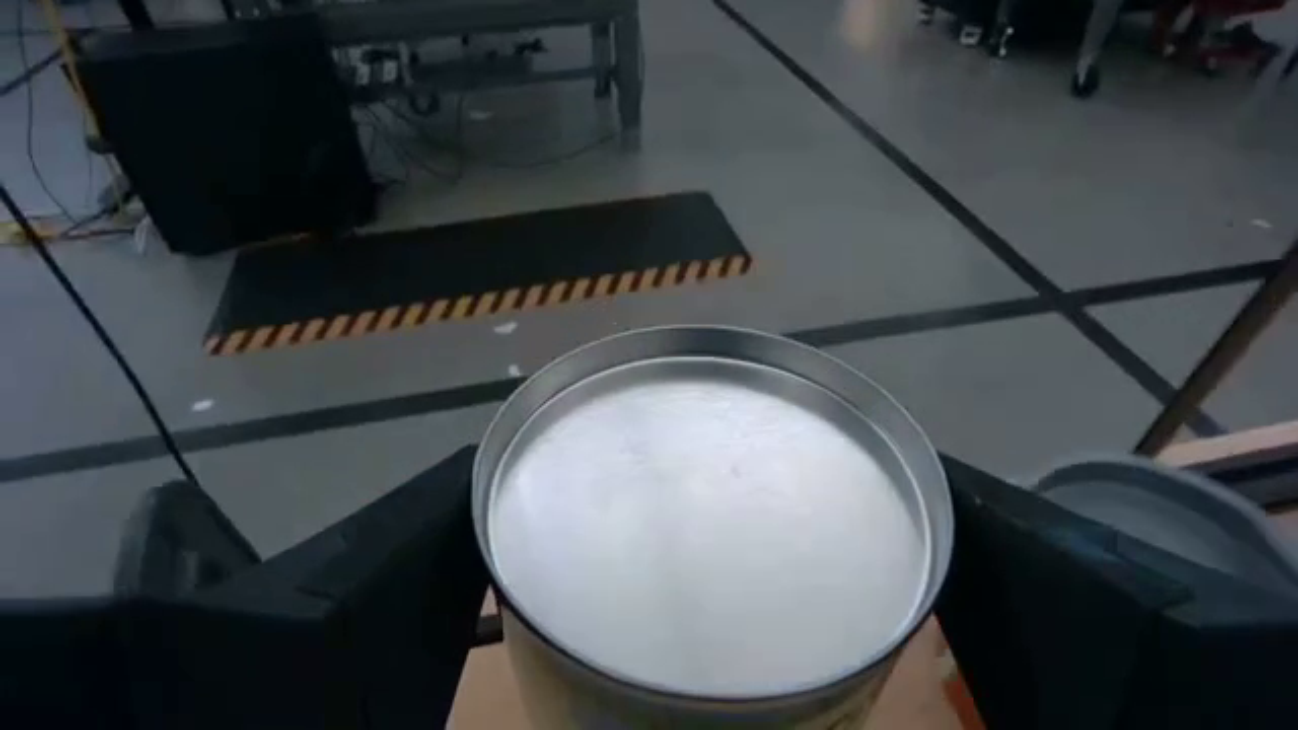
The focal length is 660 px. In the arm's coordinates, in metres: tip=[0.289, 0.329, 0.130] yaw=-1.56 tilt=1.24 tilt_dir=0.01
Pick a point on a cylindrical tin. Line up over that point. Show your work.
Cylindrical tin: pixel (714, 499)
Going straight down, the gripper lands at: (714, 486)
Offset right in the image ≈ -0.001 m
Offset up in the image ≈ -0.011 m
Image right, in the arm's axes = (cos(yaw), sin(yaw)) = (cos(-1.56), sin(-1.56)) = (0.011, -1.000)
Image up, in the arm's axes = (-sin(yaw), cos(yaw)) = (1.000, 0.011)
Move = offset right * image right + offset up * image up = -0.001 * (0.011, -1.000) + (-0.011) * (1.000, 0.011) = (-0.011, 0.001) m
New position = tip + move = (0.289, 0.329) + (-0.011, 0.001) = (0.278, 0.330) m
Length of the move = sqrt((-0.011)^2 + 0.001^2) = 0.011 m
Lined up before moving (within 0.02 m)? 0.011 < 0.02, so yes
